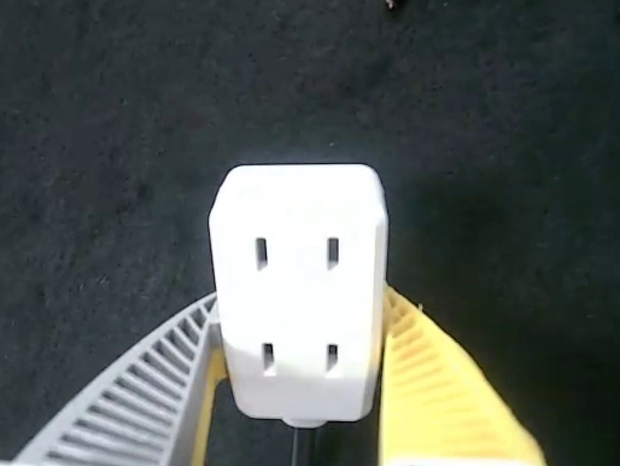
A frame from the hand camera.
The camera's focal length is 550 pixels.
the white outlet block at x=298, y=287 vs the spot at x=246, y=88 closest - the white outlet block at x=298, y=287
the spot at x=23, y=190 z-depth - 6 in
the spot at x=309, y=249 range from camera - 4 in
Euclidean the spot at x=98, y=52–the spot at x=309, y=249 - 4 in
